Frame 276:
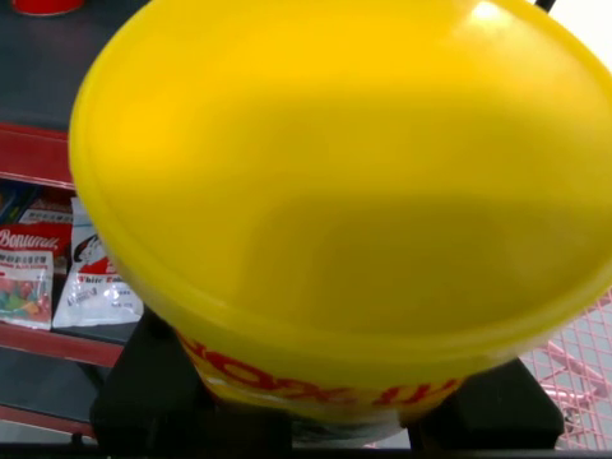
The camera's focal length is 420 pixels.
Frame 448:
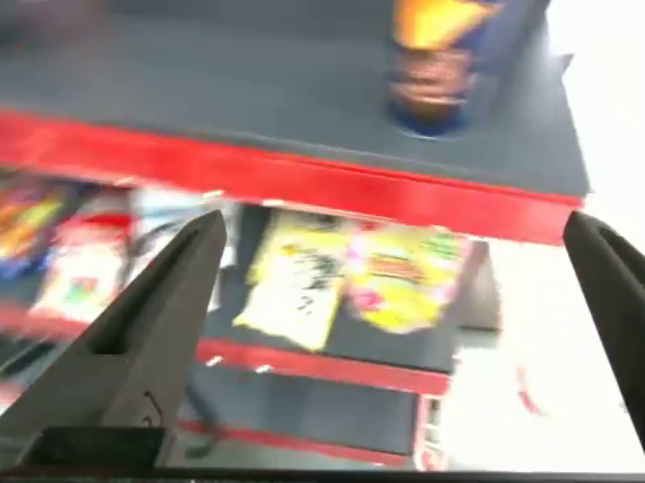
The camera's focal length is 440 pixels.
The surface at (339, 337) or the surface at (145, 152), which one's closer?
The surface at (145, 152)
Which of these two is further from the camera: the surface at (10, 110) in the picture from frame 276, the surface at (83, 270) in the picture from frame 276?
The surface at (83, 270) in the picture from frame 276
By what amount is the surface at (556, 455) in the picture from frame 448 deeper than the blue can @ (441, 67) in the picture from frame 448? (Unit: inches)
Approx. 29in
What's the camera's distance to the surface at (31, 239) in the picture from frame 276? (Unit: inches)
Approx. 25in
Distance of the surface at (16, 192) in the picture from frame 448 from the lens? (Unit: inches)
Approx. 31in
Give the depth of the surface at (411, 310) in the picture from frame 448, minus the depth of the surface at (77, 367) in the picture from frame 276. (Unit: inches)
-12in
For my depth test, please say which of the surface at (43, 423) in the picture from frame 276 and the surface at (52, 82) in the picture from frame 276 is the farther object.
The surface at (43, 423) in the picture from frame 276
